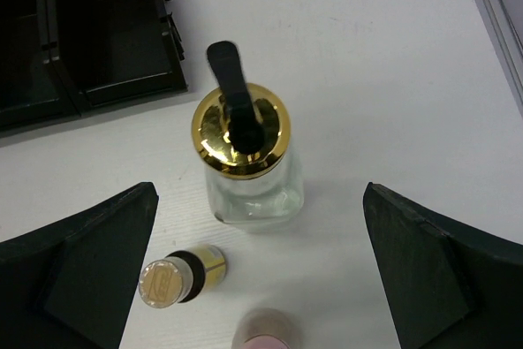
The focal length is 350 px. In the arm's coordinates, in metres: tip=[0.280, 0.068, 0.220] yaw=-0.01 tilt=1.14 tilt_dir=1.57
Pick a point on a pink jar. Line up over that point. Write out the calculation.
Pink jar: at (265, 337)
Where the gripper would land: (257, 190)
Gap right in the image ≈ -0.001 m
Gap up in the image ≈ -0.090 m
Image right, in the arm's axes = (cos(yaw), sin(yaw)) = (cos(-0.01), sin(-0.01)) = (1.000, -0.010)
Image up, in the arm's axes = (-sin(yaw), cos(yaw)) = (0.010, 1.000)
Move = gap right * image right + gap up * image up = -0.001 * (1.000, -0.010) + (-0.090) * (0.010, 1.000) = (-0.002, -0.090) m
Goal = tip + move = (0.280, 0.068) + (-0.002, -0.090) = (0.278, -0.022) m
Distance to move = sqrt((-0.002)^2 + (-0.090)^2) = 0.090 m
Lined up already (within 0.02 m)? 0.090 >= 0.02, so no
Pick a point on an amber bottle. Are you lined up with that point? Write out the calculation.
Amber bottle: at (185, 276)
Where the gripper would land: (257, 190)
Gap right in the image ≈ -0.050 m
Gap up in the image ≈ -0.041 m
Image right, in the arm's axes = (cos(yaw), sin(yaw)) = (cos(-0.01), sin(-0.01)) = (1.000, -0.010)
Image up, in the arm's axes = (-sin(yaw), cos(yaw)) = (0.010, 1.000)
Move = gap right * image right + gap up * image up = -0.050 * (1.000, -0.010) + (-0.041) * (0.010, 1.000) = (-0.050, -0.041) m
Goal = tip + move = (0.280, 0.068) + (-0.050, -0.041) = (0.230, 0.027) m
Distance to move = sqrt((-0.050)^2 + (-0.041)^2) = 0.065 m
Lined up (within 0.02 m)? 0.065 >= 0.02, so no
